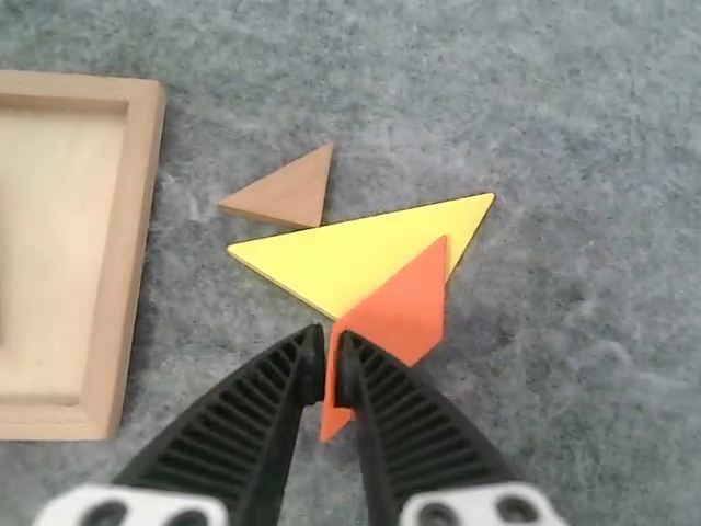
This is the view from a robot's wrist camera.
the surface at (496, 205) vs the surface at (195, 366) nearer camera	The surface at (195, 366)
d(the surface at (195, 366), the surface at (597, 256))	14.6 cm
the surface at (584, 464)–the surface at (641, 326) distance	5.3 cm
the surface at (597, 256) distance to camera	18.2 cm
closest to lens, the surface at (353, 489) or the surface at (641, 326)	The surface at (353, 489)
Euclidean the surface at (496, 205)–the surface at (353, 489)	11.1 cm
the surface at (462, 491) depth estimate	7.5 cm
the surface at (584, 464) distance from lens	16.2 cm
